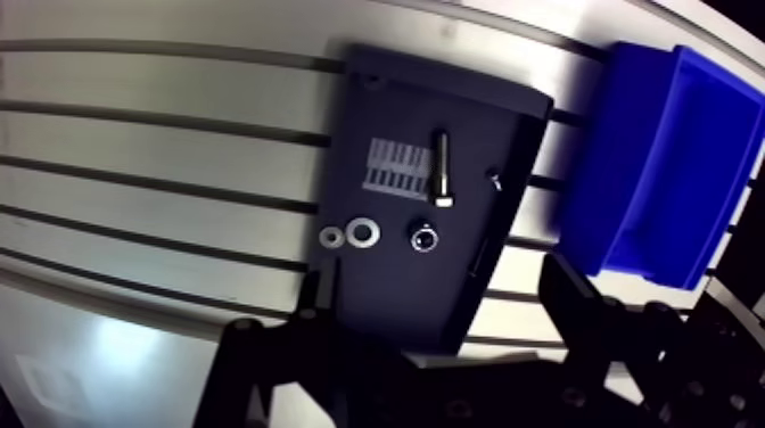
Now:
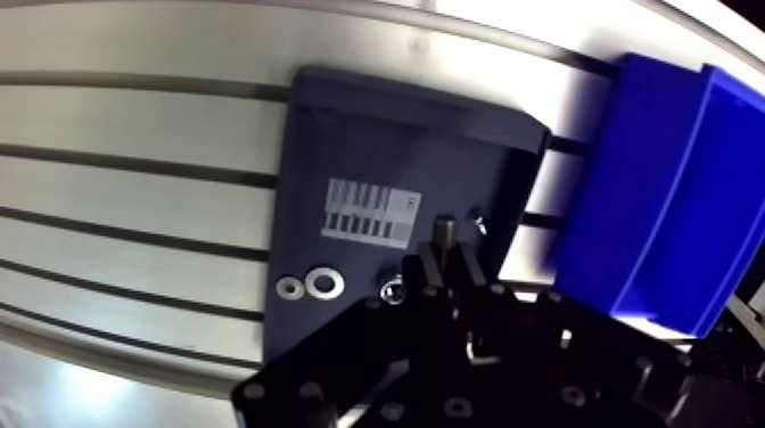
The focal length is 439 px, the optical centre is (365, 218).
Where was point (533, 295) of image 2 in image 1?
[540, 254]
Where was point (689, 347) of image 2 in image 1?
[686, 317]
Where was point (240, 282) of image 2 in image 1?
[285, 233]
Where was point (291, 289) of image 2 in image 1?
[333, 238]
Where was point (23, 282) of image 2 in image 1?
[70, 239]
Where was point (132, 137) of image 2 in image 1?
[199, 99]
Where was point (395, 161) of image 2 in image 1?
[427, 124]
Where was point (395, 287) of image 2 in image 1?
[424, 236]
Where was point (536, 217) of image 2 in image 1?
[542, 180]
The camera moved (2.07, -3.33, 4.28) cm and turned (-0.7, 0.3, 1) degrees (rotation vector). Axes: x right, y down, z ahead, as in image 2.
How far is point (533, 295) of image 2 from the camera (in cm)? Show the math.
Same point in image 1: (540, 254)
Lens distortion: too large to triangulate
Estimated depth ≈ 28.3 cm
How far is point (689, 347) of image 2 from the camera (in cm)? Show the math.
Same point in image 1: (686, 317)
Lens distortion: too large to triangulate
Estimated depth ≈ 32.7 cm
